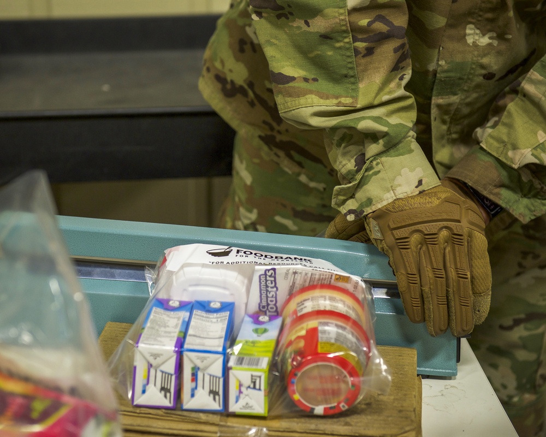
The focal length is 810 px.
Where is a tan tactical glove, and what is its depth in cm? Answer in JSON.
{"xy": [432, 255], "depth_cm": 94.5}
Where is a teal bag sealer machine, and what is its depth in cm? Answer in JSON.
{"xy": [147, 243], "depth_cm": 94.8}
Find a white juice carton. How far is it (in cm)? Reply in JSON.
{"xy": [206, 356], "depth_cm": 78.2}
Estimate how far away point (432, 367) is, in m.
0.950
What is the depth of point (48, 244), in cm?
72.6
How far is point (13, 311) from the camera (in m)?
0.727
